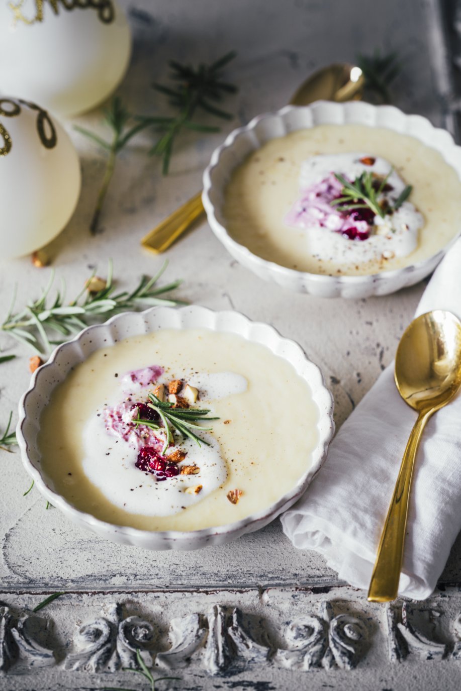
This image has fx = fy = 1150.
- Judging by depth only, is point (183, 494) nearer to the viewer than the spoon bowl seen at (331, 85)? Reply YES or NO.
- YES
- I'd like the distance from the camera to the gold spoon seen at (307, 94). Don't use digits.
- Seventy-four centimetres
- The bowl of creamy soup seen at (174, 427): less than 40 centimetres from camera? Reply YES or NO.
- NO
- How much distance separates the camera from the white scalloped bowl seen at (151, 325)? Don't use digits.
- Fifty-eight centimetres
- For this image, determine the depth of the white bowl rim seen at (176, 534). Don't use digits.
- Fifty centimetres
- depth from camera for point (27, 317)
Don't use digits.
- Sixty-three centimetres
- Camera distance of point (221, 571)? Don't use digits.
- Fifty-four centimetres
